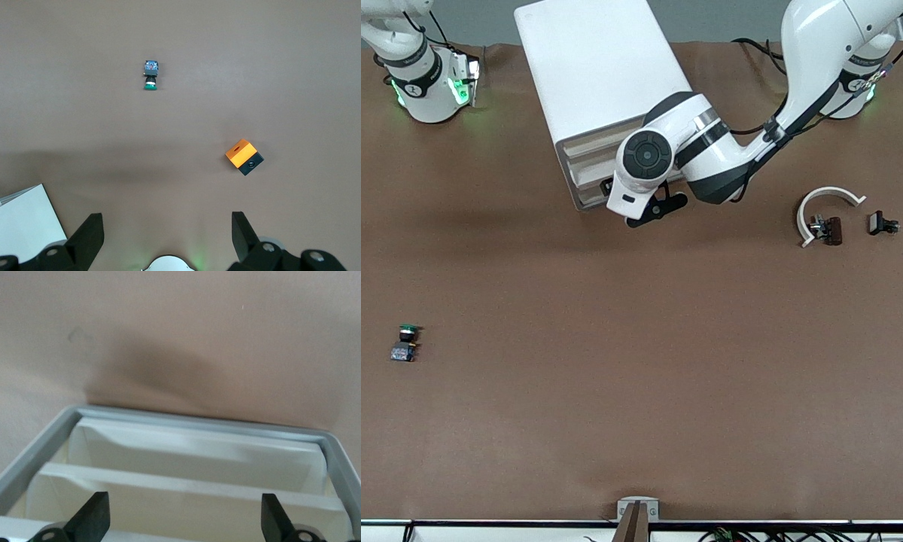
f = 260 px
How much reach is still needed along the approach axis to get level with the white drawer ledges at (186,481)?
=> 46 mm
